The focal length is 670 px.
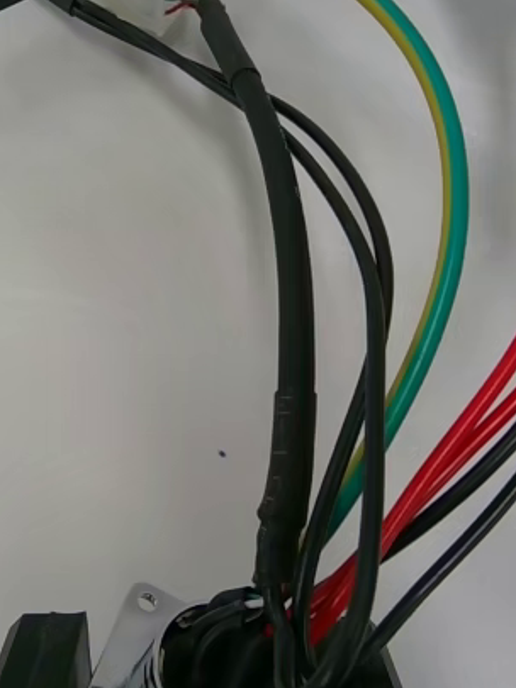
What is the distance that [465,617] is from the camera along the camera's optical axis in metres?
0.170

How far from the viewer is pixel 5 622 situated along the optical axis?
0.656ft

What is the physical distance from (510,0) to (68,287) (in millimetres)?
119

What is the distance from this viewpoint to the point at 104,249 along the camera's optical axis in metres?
0.166

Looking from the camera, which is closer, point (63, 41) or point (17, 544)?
point (63, 41)

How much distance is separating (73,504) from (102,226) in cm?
7.9

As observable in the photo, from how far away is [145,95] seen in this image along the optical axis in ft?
0.510

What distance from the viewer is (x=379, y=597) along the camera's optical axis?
17.3 centimetres

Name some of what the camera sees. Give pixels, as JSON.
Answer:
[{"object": "wire harness", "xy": [302, 305]}]

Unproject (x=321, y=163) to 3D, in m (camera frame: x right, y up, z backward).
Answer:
(0.014, 0.041, -0.151)

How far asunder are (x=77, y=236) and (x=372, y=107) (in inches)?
3.06

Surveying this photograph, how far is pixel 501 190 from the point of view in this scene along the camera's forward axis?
14.6 centimetres

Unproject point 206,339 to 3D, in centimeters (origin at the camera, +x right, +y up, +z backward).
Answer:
(-1.3, 0.1, -16.7)

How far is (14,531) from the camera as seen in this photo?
7.55 inches

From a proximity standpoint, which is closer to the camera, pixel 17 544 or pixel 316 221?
pixel 316 221

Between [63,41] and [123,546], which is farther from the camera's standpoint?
[123,546]

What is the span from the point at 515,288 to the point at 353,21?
0.068 metres

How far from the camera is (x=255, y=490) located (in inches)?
6.82
